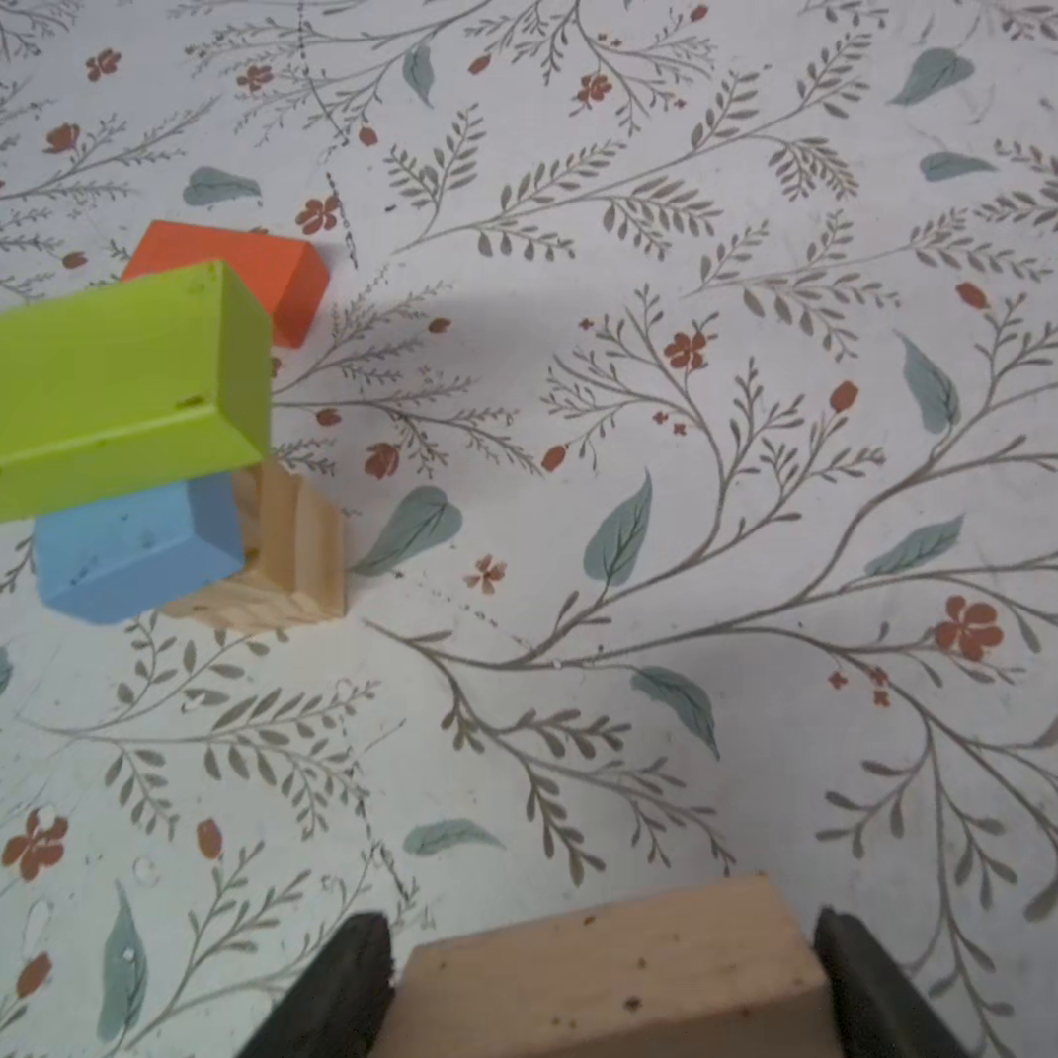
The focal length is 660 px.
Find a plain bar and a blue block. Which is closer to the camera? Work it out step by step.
Plain bar: at (604, 1015), depth ≈ 7.8 cm
Blue block: at (129, 560), depth ≈ 11.0 cm
Depths: 7.8 < 11.0
Closer: plain bar
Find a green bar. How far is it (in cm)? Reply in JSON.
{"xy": [65, 397], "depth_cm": 10.3}
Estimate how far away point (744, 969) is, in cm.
8.2
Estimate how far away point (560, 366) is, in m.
0.203
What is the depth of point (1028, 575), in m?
0.168
